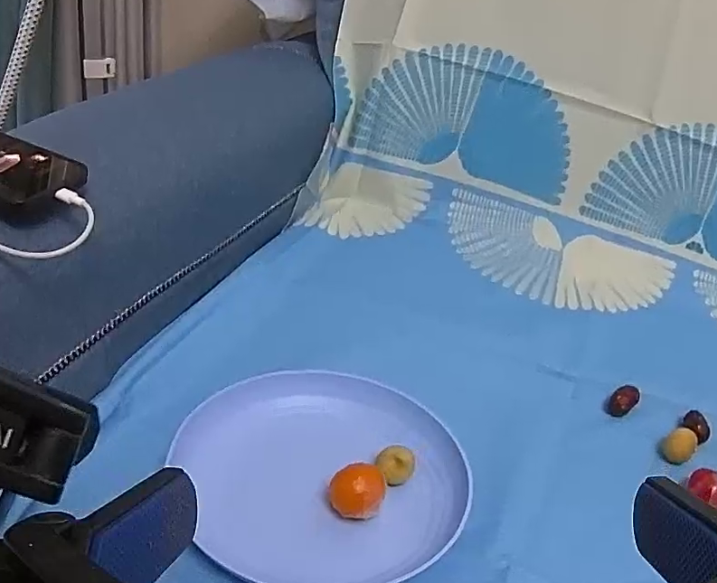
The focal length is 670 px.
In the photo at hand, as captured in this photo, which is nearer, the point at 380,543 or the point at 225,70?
the point at 380,543

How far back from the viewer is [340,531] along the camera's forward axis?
0.411 m

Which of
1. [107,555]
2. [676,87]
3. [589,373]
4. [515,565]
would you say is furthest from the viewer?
[676,87]

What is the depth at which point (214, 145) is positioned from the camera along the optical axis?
631 millimetres

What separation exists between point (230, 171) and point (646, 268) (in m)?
0.470

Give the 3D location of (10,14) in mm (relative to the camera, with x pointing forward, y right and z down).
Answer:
(907, -559, -441)

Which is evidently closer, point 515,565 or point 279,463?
point 515,565

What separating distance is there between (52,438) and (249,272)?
0.544 m

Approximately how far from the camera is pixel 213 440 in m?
0.460

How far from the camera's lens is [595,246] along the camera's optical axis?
75.6 cm

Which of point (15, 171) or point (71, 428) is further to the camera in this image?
point (15, 171)

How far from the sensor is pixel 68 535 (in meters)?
0.093

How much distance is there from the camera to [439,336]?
2.024 ft

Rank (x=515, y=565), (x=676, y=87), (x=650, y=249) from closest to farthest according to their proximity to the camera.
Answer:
(x=515, y=565) → (x=676, y=87) → (x=650, y=249)

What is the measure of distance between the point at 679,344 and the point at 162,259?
501 millimetres

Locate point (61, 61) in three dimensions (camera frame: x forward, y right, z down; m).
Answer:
(0.957, -0.474, -0.365)

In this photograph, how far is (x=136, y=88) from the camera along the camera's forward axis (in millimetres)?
655

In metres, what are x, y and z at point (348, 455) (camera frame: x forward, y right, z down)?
(0.470, -0.008, 0.115)

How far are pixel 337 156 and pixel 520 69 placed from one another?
24.6cm

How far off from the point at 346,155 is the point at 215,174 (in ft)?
0.805

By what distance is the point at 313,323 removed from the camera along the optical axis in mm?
618

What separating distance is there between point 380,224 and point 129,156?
0.331 meters

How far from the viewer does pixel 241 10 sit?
1094 millimetres
